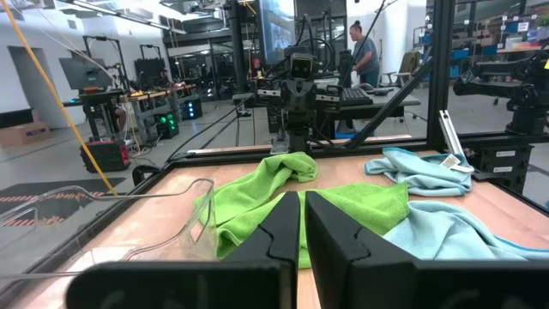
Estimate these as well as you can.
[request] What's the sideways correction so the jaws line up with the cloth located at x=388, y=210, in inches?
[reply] It's 6.0in to the right.
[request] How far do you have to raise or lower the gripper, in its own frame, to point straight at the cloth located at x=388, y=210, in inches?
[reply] You'd move 6.2in down.
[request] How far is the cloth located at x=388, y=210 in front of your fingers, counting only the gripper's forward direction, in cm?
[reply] 26.1cm ahead.
